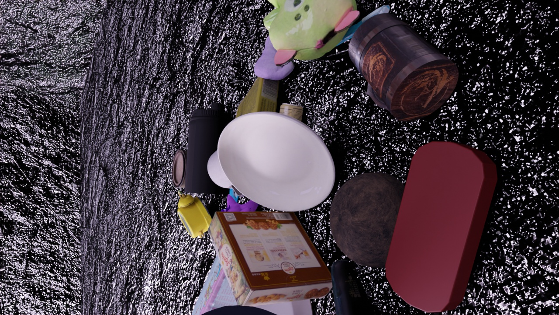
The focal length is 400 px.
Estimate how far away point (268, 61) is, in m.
0.683
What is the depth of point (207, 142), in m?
0.832
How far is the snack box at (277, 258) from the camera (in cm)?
58.6
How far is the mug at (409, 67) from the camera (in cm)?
47.3
